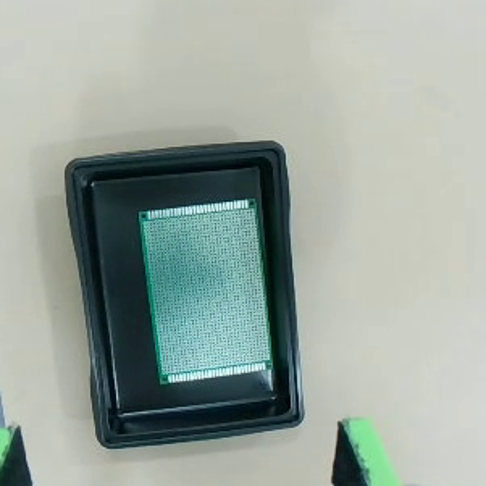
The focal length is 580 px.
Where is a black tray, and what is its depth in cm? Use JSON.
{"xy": [87, 297], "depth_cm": 35.9}
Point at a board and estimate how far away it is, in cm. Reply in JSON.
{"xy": [209, 289], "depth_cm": 39.4}
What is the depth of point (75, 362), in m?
0.394
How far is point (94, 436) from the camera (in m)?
0.398
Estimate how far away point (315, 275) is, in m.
0.403
